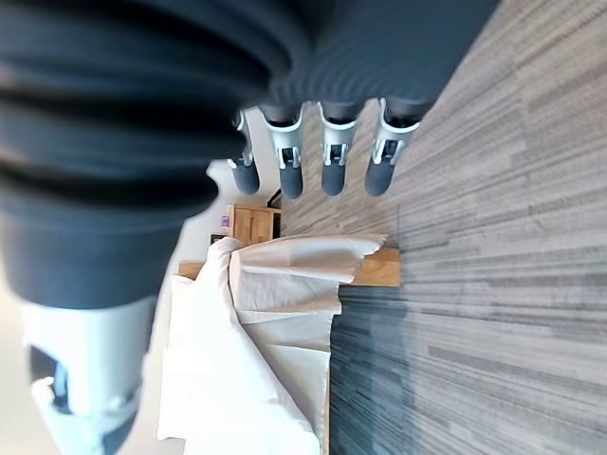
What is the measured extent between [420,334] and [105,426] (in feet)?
3.10

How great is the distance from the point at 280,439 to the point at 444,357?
1.639 ft

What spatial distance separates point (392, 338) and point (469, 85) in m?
0.80

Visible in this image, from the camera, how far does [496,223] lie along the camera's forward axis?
0.72m

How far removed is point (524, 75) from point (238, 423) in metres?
1.14

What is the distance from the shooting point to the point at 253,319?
0.85m

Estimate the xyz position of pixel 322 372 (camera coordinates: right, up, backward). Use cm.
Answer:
(9.6, -37.0, -85.2)

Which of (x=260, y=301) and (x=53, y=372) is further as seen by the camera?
(x=260, y=301)

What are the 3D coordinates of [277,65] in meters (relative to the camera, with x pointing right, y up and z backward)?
(-0.003, 0.039, -0.066)

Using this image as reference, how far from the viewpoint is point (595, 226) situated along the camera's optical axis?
0.54m

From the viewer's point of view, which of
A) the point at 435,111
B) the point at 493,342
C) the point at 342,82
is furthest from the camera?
the point at 435,111

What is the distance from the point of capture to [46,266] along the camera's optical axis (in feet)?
0.29

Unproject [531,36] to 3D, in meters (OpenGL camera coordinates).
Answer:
(0.552, 0.469, -0.674)

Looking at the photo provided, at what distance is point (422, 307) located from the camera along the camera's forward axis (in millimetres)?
919

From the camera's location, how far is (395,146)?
130 mm

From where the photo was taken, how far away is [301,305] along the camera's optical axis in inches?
34.06

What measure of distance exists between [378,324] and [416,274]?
266 mm

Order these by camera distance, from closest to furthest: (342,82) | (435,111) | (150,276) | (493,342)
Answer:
(342,82), (150,276), (493,342), (435,111)

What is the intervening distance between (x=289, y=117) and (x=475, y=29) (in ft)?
0.26

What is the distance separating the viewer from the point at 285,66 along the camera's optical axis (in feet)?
0.22

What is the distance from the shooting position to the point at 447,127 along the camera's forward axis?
2.913 feet

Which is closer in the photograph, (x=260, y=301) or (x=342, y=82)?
(x=342, y=82)

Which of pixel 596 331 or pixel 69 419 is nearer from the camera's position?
pixel 69 419
